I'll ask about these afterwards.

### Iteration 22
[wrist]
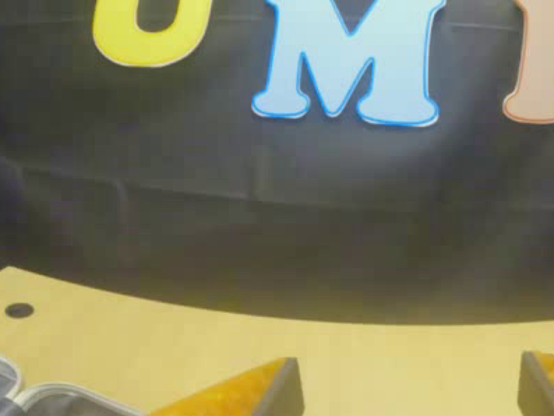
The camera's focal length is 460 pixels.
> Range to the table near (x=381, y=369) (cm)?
58.9 centimetres
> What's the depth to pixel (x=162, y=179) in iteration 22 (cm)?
86.0 centimetres
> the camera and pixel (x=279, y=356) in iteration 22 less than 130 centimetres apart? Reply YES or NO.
YES

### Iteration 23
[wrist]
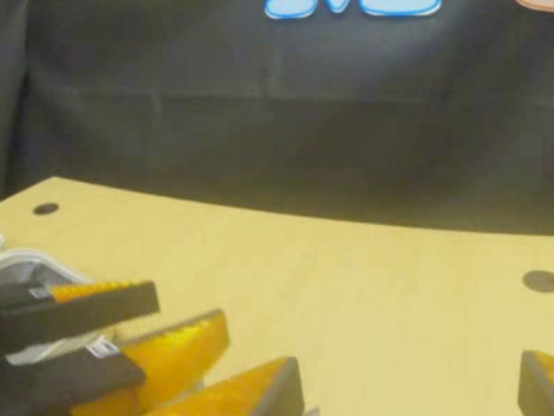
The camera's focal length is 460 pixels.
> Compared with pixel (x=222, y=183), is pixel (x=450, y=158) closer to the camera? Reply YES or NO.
YES
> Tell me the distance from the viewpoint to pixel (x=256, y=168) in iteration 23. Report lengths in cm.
88.6 centimetres
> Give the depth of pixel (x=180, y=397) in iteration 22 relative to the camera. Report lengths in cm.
52.8 centimetres
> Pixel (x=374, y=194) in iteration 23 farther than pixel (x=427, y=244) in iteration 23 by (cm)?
18.7 centimetres
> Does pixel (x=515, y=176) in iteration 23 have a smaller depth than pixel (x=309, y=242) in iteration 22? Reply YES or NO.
YES
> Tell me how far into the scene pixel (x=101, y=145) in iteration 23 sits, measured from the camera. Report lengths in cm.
105.5 centimetres
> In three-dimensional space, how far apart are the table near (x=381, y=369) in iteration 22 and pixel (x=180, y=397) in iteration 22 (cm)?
28.3 centimetres
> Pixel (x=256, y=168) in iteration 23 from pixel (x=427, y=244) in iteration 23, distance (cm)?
40.2 centimetres
